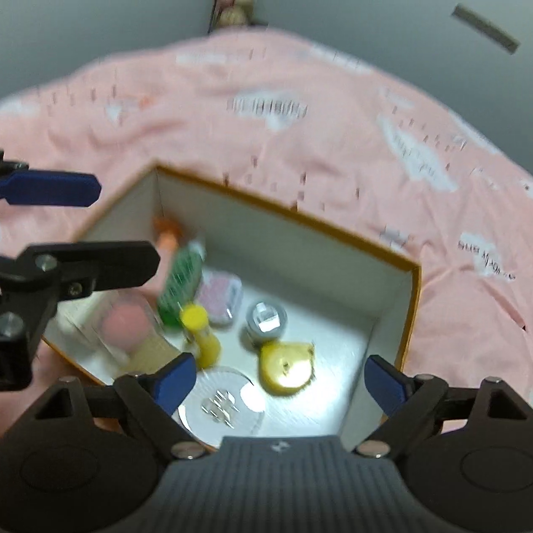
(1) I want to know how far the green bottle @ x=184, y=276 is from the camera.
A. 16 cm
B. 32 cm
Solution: B
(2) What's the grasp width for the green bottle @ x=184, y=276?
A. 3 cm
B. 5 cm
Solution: A
